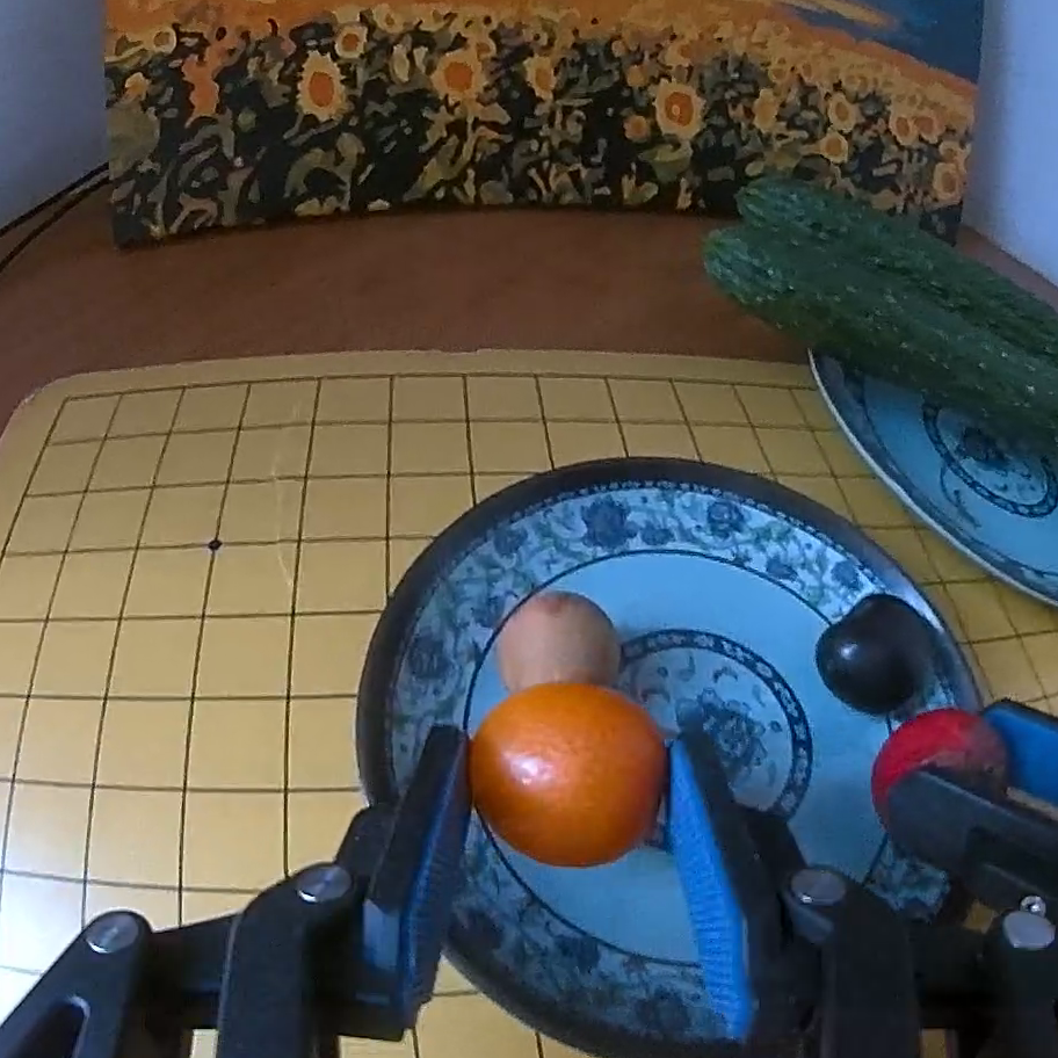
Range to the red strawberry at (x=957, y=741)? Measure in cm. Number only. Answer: 12.4
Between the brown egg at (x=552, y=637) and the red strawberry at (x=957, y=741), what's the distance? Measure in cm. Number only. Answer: 8.5
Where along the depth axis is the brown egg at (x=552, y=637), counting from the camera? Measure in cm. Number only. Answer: 14.0
